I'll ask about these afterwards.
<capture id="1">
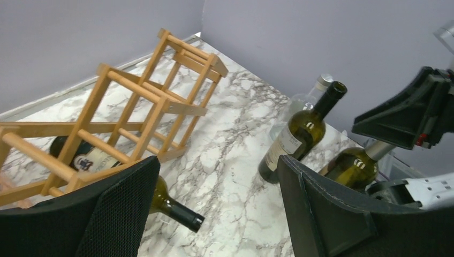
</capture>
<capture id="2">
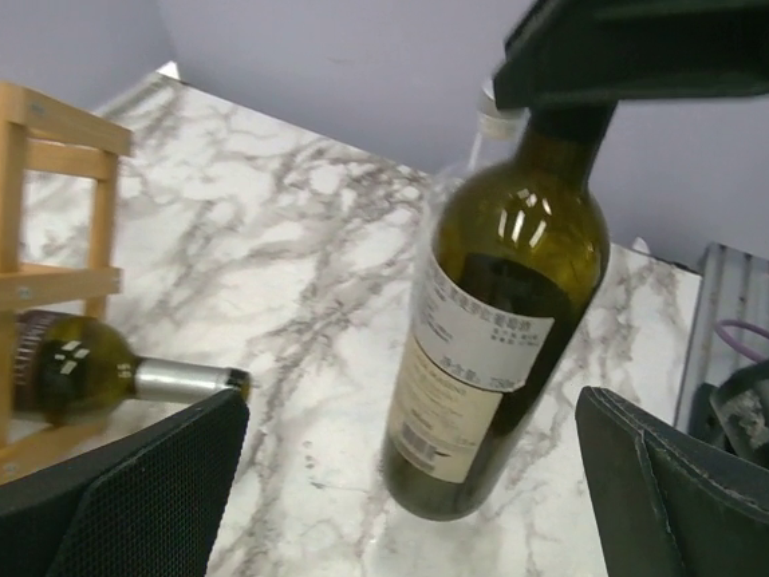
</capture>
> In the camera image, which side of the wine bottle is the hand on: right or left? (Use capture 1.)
left
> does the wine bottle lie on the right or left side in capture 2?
right
